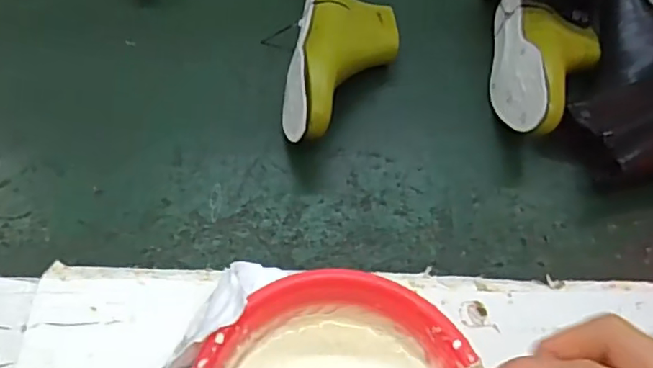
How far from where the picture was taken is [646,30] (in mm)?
710

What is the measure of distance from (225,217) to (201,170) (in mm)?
68

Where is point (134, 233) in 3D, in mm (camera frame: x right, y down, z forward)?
(-186, 48, 540)

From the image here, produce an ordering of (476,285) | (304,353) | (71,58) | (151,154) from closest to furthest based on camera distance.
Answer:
(304,353) < (476,285) < (151,154) < (71,58)

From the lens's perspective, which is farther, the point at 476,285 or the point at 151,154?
the point at 151,154

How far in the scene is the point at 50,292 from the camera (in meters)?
0.451

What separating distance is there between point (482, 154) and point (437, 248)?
5.43 inches

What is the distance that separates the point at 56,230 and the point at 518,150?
49.2cm

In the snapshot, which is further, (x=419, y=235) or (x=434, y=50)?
(x=434, y=50)

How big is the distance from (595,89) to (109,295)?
550 mm

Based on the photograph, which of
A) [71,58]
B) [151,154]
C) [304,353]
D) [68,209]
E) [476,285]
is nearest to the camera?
[304,353]

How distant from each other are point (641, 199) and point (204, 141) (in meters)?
0.461

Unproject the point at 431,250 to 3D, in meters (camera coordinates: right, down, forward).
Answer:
(0.100, 0.064, 0.550)

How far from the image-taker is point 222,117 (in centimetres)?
64.0

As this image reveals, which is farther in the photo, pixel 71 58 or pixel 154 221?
pixel 71 58

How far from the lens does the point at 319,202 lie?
57.4 centimetres

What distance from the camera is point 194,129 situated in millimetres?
629

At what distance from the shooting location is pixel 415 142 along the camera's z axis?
633 millimetres

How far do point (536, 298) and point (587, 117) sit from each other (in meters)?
0.240

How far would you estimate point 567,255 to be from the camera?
55.5cm

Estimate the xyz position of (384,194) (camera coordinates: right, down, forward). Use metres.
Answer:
(0.059, 0.010, 0.586)

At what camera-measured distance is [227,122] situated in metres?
0.633

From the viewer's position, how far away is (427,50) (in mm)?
731
